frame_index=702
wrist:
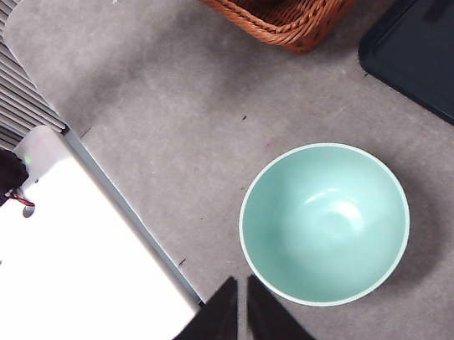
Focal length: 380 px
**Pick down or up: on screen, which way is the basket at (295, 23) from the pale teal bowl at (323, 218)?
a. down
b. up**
b

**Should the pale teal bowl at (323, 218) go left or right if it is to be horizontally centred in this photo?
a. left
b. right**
a

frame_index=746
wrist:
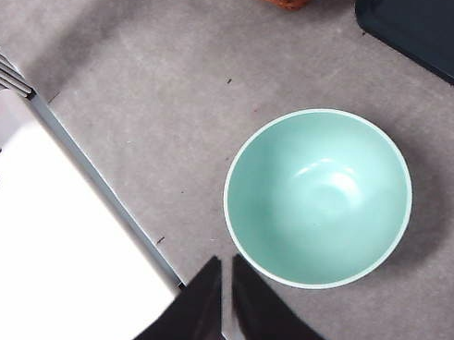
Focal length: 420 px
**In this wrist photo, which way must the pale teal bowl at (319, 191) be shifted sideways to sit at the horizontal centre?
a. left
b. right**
a

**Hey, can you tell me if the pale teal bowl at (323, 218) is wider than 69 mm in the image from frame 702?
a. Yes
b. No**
a

